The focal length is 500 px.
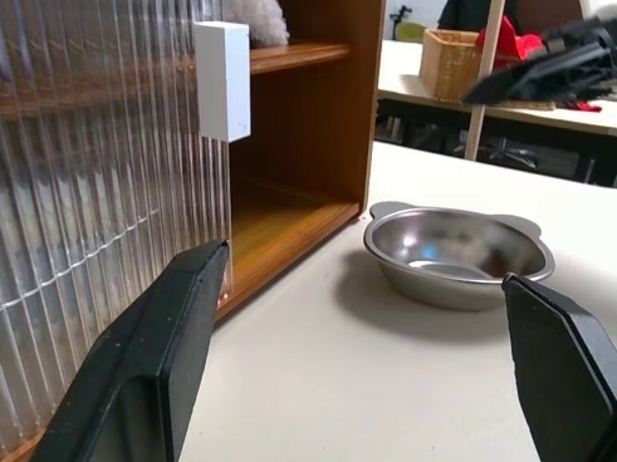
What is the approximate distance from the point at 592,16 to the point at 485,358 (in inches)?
10.13

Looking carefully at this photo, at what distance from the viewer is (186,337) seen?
7.8 cm

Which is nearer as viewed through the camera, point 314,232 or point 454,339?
point 454,339

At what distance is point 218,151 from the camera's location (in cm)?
29.5

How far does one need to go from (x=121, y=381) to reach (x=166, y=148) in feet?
0.69

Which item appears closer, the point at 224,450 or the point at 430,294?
the point at 224,450

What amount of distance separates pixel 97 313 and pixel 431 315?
0.23m

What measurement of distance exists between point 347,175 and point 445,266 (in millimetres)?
136

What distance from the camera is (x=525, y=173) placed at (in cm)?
66.0

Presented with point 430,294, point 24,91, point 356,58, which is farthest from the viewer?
point 356,58

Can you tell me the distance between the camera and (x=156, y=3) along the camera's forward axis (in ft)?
0.76

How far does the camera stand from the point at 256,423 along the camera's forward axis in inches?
10.75

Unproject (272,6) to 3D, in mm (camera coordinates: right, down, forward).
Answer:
(-27, -165, 367)

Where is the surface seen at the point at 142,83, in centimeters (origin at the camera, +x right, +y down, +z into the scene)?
(-7.8, -6.9, 23.8)

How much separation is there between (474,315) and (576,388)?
11.79 inches

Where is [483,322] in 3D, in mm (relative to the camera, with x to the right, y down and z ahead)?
(128, 67, 355)

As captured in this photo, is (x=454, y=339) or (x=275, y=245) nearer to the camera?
(x=454, y=339)

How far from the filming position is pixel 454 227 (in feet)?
1.38

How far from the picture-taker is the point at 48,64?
0.648 ft

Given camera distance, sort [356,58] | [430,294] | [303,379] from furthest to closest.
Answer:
[356,58] > [430,294] > [303,379]

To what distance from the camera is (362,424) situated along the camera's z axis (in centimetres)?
27.2

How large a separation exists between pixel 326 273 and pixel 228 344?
0.11 metres

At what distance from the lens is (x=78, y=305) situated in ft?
0.79
